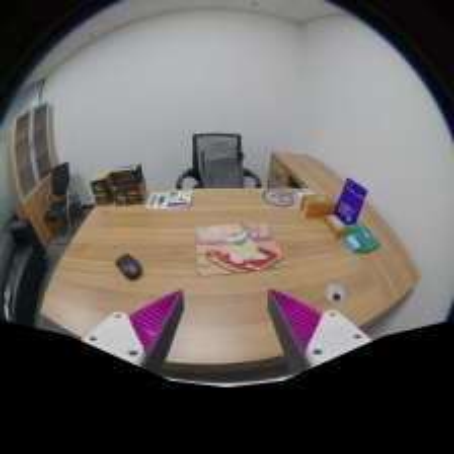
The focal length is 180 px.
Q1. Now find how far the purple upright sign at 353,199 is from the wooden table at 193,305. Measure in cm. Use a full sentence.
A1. The straight-line distance between the wooden table at 193,305 and the purple upright sign at 353,199 is 73.7 cm.

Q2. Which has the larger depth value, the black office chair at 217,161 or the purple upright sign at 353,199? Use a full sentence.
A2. For the black office chair at 217,161 versus the purple upright sign at 353,199, the deeper object is the black office chair.

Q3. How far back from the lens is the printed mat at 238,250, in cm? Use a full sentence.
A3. The distance between the lens and the printed mat at 238,250 is 54.3 cm.

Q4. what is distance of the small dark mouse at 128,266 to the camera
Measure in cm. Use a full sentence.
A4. The camera is separated from the small dark mouse at 128,266 by 43.2 cm.

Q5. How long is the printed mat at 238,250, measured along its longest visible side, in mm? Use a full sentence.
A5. The real-world length of the printed mat at 238,250 comes to approximately 266 mm.

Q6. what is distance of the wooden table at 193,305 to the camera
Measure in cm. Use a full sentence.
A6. The wooden table at 193,305 lies at roughly 39.7 cm from the camera.

